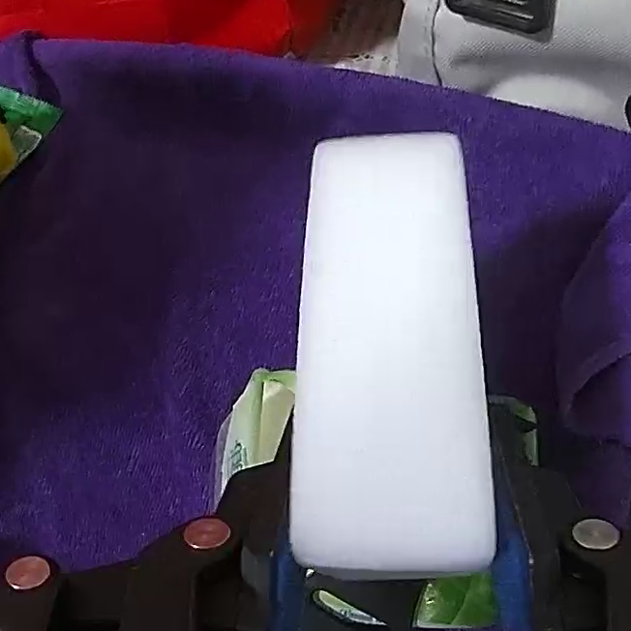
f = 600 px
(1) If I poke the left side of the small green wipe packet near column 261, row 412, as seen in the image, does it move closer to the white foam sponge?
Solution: yes
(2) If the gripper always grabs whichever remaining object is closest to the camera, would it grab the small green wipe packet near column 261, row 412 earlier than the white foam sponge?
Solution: no
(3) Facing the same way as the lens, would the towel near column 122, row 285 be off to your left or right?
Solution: left
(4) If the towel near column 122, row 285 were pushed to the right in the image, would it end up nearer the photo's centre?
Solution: yes
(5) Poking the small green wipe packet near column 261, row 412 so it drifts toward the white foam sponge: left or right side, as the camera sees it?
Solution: left
